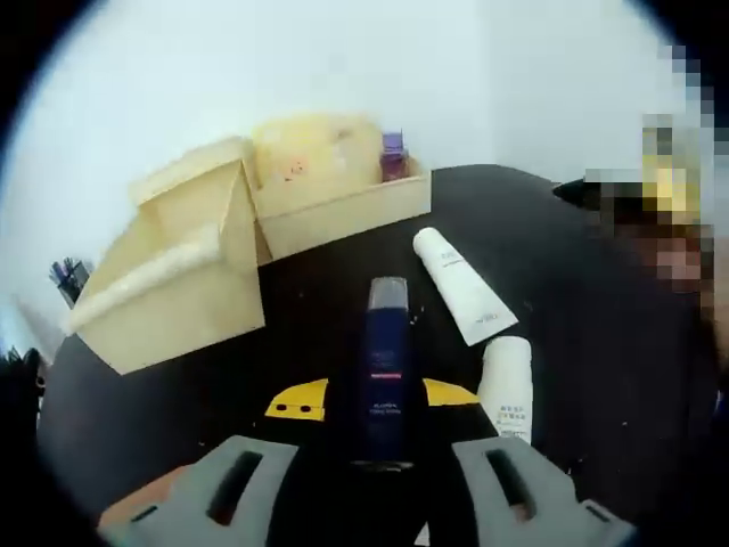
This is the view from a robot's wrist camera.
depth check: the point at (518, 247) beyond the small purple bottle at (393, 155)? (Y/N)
N.
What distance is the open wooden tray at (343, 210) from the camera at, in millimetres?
From where the picture was taken, the open wooden tray at (343, 210) is about 265 millimetres away.
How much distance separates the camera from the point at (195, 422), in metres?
From where the picture was taken, the point at (195, 422) is about 0.108 metres away.
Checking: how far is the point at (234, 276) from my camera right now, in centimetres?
The point at (234, 276) appears at a camera distance of 9.6 centimetres.
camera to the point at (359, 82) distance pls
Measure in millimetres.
Along the camera's viewing axis, the point at (359, 82) is 356 millimetres out.
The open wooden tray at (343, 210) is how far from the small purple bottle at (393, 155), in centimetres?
A straight line from the small purple bottle at (393, 155) to the open wooden tray at (343, 210) would be 10.0 centimetres long.
